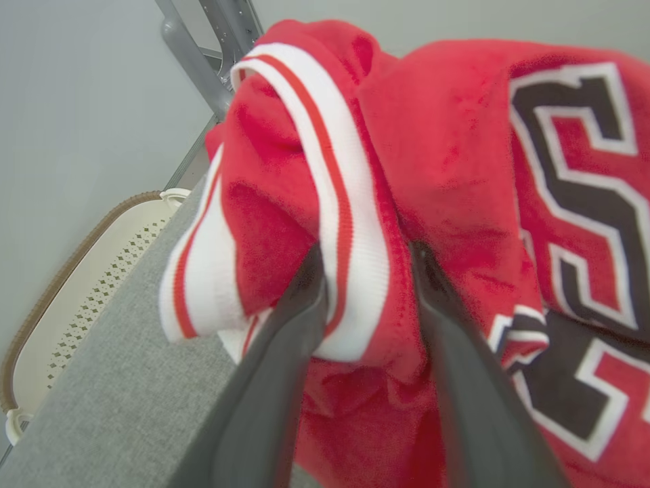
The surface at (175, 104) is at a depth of 48.5 cm.
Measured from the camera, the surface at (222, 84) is 54.0 cm away.
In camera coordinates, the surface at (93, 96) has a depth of 39.0 cm.
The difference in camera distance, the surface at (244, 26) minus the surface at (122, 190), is 8.5 cm.
